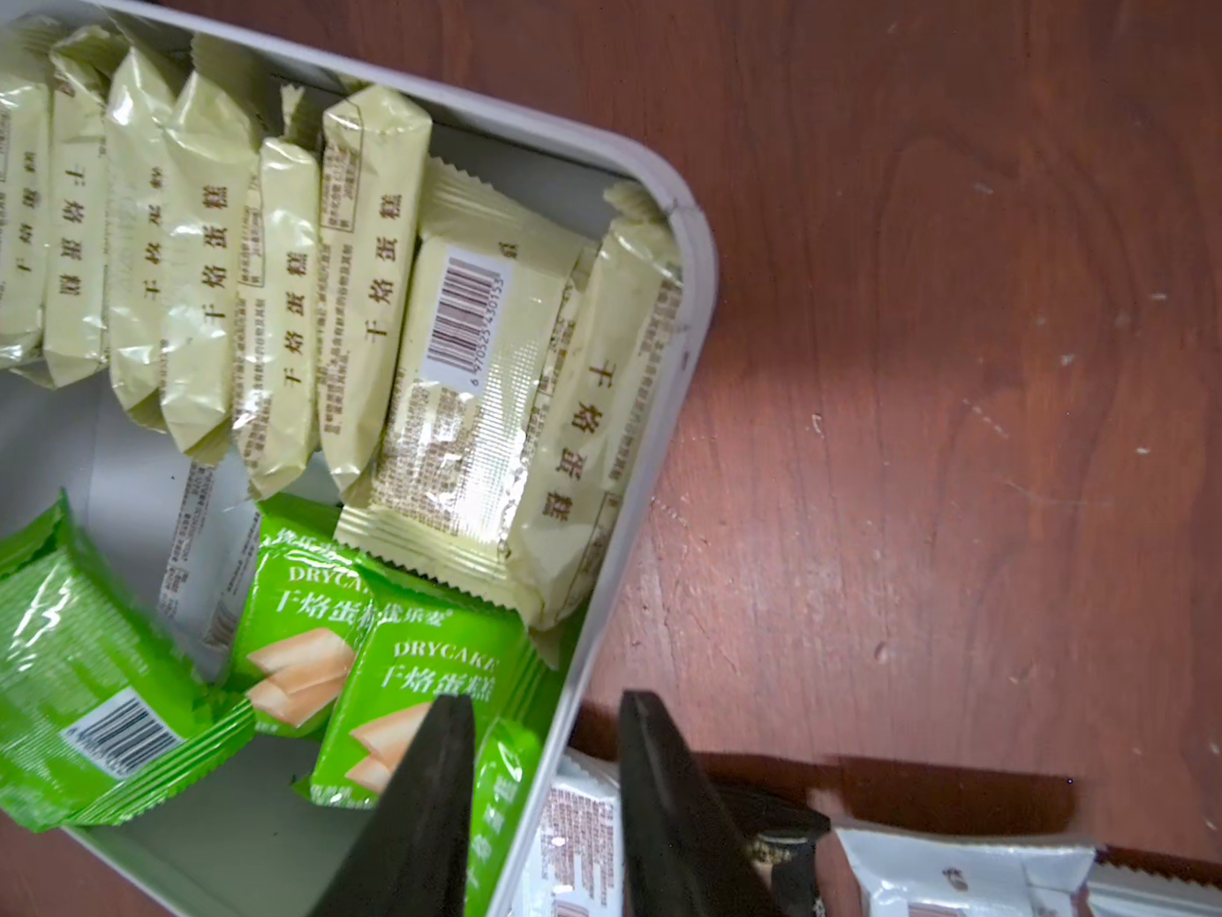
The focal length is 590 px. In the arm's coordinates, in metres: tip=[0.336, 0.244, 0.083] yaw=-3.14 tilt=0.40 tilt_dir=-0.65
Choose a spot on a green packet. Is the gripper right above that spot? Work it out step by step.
Green packet: at (93, 724)
Going straight down, the gripper lands at: (645, 537)
Offset right in the image ≈ -0.117 m
Offset up in the image ≈ -0.033 m
Image right, in the arm's axes = (cos(yaw), sin(yaw)) = (cos(-3.14), sin(-3.14)) = (-1.000, -0.002)
Image up, in the arm's axes = (-sin(yaw), cos(yaw)) = (0.002, -1.000)
Move = offset right × image right + offset up × image up = -0.117 × (-1.000, -0.002) + (-0.033) × (0.002, -1.000) = (0.117, 0.033) m
Target = tip + move = (0.336, 0.244) + (0.117, 0.033) = (0.453, 0.277) m
Distance to move = √(0.117² + 0.033²) = 0.122 m
Lined up (within 0.02 m)? 0.122 ≥ 0.02, so no
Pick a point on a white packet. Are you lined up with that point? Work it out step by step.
White packet: at (934, 882)
Going straight down, the gripper lands at: (645, 537)
Offset right in the image ≈ 0.076 m
Offset up in the image ≈ -0.069 m
Image right, in the arm's axes = (cos(yaw), sin(yaw)) = (cos(-3.14), sin(-3.14)) = (-1.000, -0.002)
Image up, in the arm's axes = (-sin(yaw), cos(yaw)) = (0.002, -1.000)
Move = offset right × image right + offset up × image up = 0.076 × (-1.000, -0.002) + (-0.069) × (0.002, -1.000) = (-0.076, 0.069) m
Target = tip + move = (0.336, 0.244) + (-0.076, 0.069) = (0.260, 0.313) m
Distance to move = √((-0.076)² + 0.069²) = 0.103 m
Lined up (within 0.02 m)? 0.103 ≥ 0.02, so no
